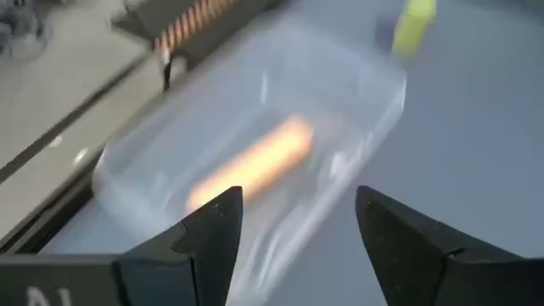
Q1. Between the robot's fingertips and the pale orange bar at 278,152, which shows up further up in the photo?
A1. the pale orange bar at 278,152

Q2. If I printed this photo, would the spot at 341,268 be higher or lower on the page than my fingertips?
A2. lower

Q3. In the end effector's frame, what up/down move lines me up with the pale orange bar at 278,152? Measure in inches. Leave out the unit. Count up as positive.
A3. -0.9

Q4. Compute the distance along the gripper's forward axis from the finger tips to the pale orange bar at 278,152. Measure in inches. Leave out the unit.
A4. 5.1

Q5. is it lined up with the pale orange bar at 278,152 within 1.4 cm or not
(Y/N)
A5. N

